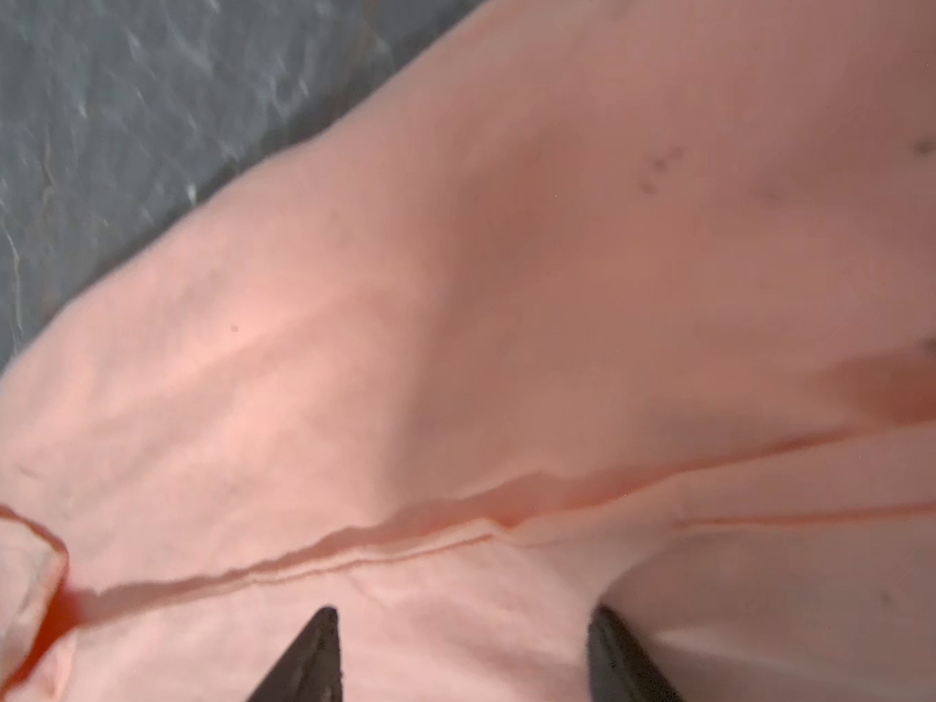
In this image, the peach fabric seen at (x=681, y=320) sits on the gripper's right.
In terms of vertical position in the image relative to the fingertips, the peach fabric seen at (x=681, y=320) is further up.
